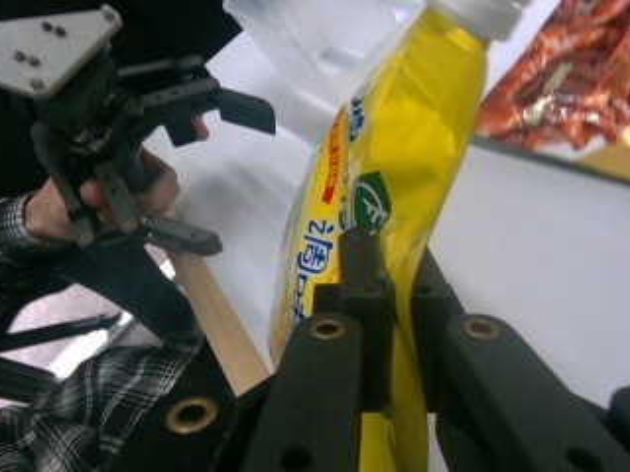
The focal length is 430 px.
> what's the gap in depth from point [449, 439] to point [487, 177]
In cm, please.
17.6 centimeters.
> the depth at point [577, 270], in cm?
19.5 centimeters.
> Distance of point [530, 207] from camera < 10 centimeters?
Nope.
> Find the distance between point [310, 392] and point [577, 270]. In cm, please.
18.7 centimeters.
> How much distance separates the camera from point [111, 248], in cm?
24.2 centimeters.
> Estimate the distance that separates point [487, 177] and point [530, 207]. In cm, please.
3.3 centimeters.
